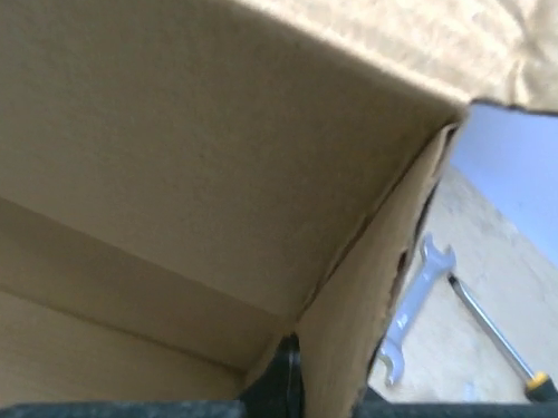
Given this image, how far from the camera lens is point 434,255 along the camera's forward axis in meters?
0.40

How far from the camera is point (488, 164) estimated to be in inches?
21.38

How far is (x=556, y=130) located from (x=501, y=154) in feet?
0.20

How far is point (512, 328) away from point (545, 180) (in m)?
0.20

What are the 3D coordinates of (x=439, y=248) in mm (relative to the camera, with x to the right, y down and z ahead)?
(141, 34, 416)

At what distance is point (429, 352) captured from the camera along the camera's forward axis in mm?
324

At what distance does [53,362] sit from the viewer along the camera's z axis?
21.2 cm

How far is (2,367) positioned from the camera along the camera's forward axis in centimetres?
20.8

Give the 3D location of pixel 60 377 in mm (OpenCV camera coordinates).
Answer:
(-93, 72, 210)

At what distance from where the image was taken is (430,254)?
39.5 cm

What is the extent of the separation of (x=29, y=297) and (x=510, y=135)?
48.9 centimetres

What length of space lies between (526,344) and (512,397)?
6.5cm

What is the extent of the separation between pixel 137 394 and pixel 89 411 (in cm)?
19.5

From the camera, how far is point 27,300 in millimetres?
221

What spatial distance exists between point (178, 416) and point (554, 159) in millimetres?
559

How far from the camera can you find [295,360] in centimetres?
10.6

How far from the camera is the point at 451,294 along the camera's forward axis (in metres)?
0.38

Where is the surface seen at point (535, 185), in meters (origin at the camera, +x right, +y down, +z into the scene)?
(0.284, -0.026, 0.518)
